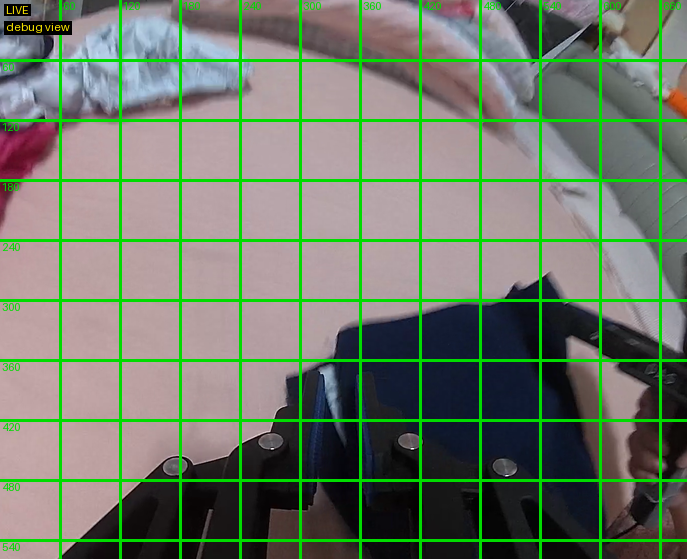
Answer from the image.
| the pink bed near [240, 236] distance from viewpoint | 212 millimeters. |
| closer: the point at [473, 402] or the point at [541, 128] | The point at [473, 402]. |
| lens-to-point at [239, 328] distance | 172 millimeters. |
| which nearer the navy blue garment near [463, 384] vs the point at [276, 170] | The navy blue garment near [463, 384]. |
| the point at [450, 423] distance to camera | 146 millimeters. |
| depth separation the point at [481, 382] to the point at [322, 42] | 450 millimeters. |
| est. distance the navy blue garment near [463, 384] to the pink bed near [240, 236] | 173 millimeters. |
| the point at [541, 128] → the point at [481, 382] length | 1281 millimeters. |
